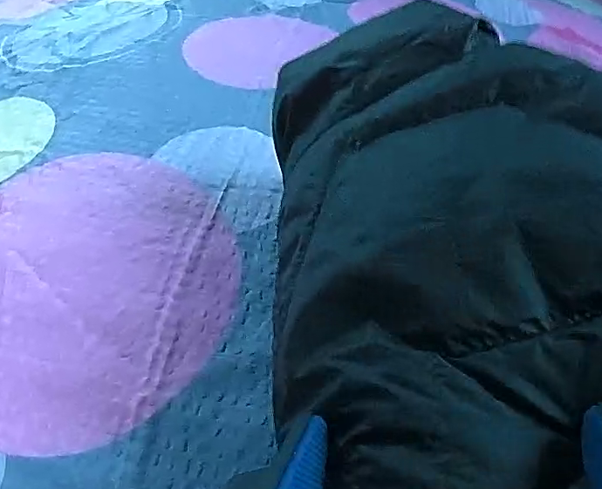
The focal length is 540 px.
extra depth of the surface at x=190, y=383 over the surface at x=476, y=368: 2.9 inches
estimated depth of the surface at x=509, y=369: 4.5 inches
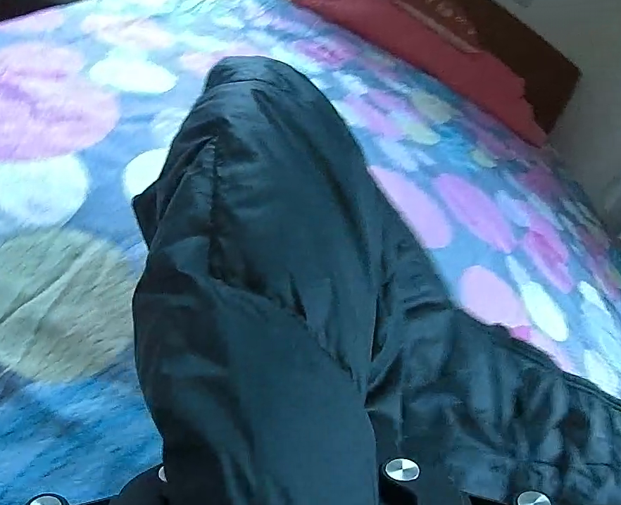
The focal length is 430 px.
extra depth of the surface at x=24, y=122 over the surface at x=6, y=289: 3.7 inches
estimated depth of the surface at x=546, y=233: 28.3 inches
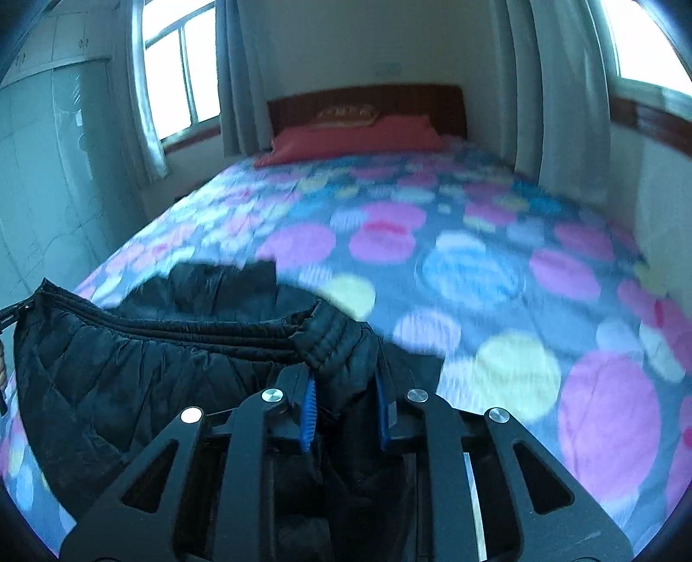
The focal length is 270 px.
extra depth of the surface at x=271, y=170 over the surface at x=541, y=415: 37.0 inches
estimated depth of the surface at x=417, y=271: 14.6 inches
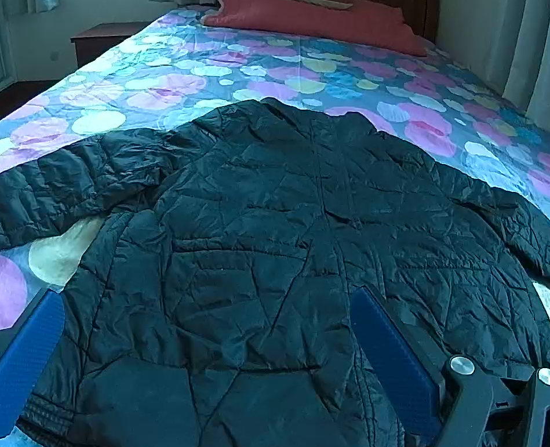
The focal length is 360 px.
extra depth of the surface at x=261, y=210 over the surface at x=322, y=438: 7.5 inches
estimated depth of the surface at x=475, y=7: 47.4 inches
